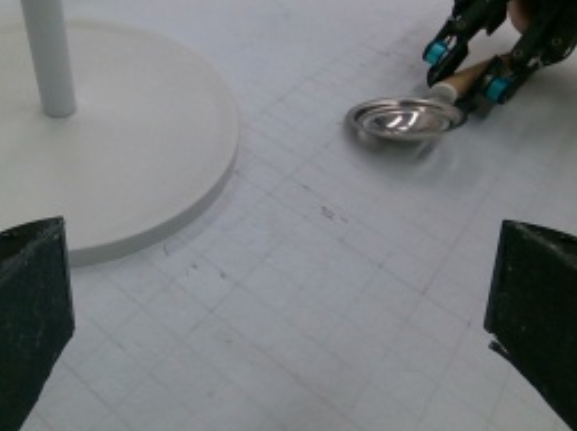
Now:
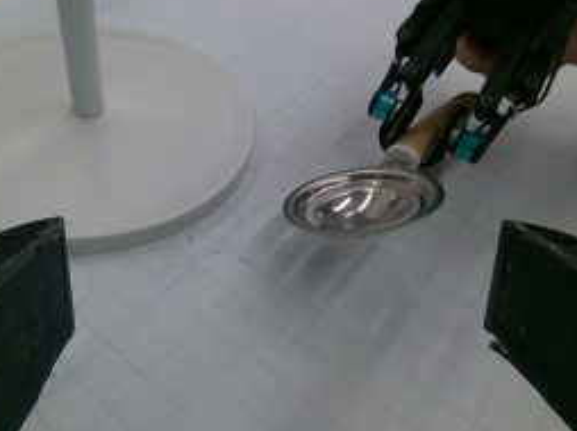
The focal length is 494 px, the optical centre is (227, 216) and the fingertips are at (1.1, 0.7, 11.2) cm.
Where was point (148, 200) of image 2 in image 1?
[122, 209]
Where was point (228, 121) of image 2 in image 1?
[211, 120]
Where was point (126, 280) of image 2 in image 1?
[94, 298]
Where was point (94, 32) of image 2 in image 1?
[62, 22]
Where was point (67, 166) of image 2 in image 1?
[33, 171]
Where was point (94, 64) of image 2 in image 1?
[62, 59]
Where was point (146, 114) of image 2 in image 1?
[122, 113]
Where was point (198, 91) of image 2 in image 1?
[179, 88]
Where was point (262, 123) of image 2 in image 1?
[247, 123]
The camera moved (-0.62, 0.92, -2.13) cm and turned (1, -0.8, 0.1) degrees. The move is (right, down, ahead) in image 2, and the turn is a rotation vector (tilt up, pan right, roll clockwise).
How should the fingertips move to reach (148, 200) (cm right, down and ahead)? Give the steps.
Match in image 1: (122, 209)
Lens distortion: small
With the camera's turn undone = (122, 209) rotated by (-1, 0.8, -0.1) degrees = (129, 218)
Parallax in x = 129 - 148 = -19 px
Pixels from centre = 129 - 227 = -98 px
Depth = (focal length * move right - pixels from centre * move ahead) / parallax = (494 * (-0.62) - (-98) * (-2.13)) / (-19) = (-306.28 - 208.74) / (-19) = -515.02 / (-19) = 27.1 cm
Right of the camera = (x - centre x) * depth / focal length = (148 - 227) * 27.1 / 494 = -4.3 cm
Down from the camera = (y - centre y) * depth / focal length = (200 - 216) * 27.1 / 494 = -0.9 cm
Offset = (right, down, depth) - fingertips = (-4.3, -0.9, 27.1) - (1.1, 0.7, 11.2) = (-5.4, -1.6, 15.9) cm
Between the fingers? no
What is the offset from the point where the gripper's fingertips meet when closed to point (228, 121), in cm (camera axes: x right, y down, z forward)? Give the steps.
Match in image 1: (211, 120)
Lens distortion: small
With the camera's turn undone = (211, 120) rotated by (-1, 0.8, -0.1) degrees = (218, 129)
Parallax in x = 218 - 228 = -10 px
Pixels from centre = 218 - 227 = -9 px
Depth = (focal length * move right - pixels from centre * move ahead) / parallax = (494 * (-0.62) - (-9) * (-2.13)) / (-10) = (-306.28 - 19.17) / (-10) = -325.45 / (-10) = 32.5 cm
Right of the camera = (x - centre x) * depth / focal length = (228 - 227) * 32.5 / 494 = 0.1 cm
Down from the camera = (y - centre y) * depth / focal length = (121 - 216) * 32.5 / 494 = -6.2 cm
Offset = (right, down, depth) - fingertips = (0.1, -6.2, 32.5) - (1.1, 0.7, 11.2) = (-1.0, -6.9, 21.3) cm
Between the fingers? no
